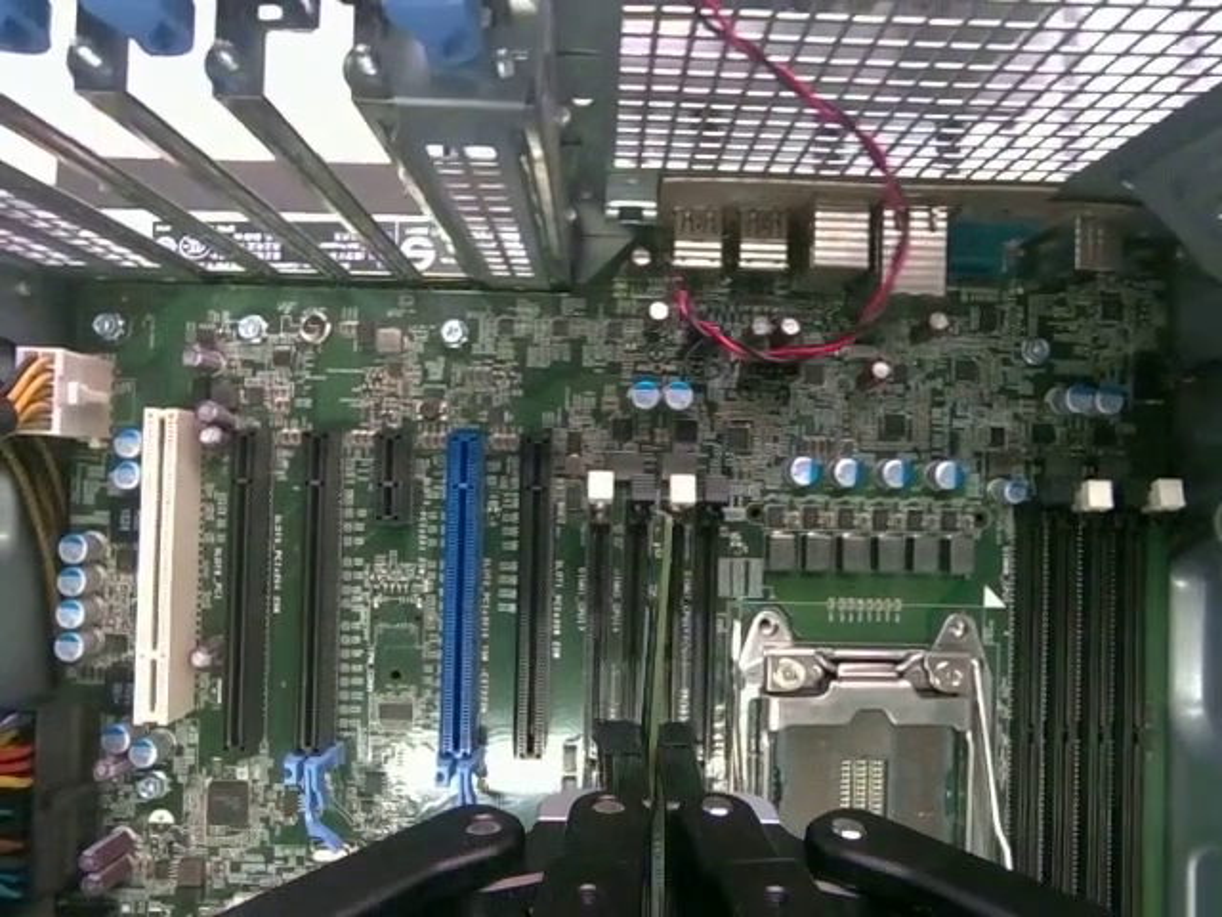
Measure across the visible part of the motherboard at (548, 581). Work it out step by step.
True span ≈ 30.6 cm
Edge pixels: (98, 582), (1155, 580)
Span in pixels = √((1155 − 98)² + (582 − 580)²) = 1057 px
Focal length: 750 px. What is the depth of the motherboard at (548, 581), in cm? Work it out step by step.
Depth = focal length × true span / span in pixels = 750 × 30.6 / 1057 = 21.7 cm
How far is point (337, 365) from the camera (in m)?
0.217
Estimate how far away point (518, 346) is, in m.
0.218
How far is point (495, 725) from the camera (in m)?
0.215
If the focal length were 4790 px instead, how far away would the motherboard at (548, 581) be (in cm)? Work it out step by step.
Depth = focal length × true span / span in pixels = 4790 × 30.6 / 1057 = 138.7 cm
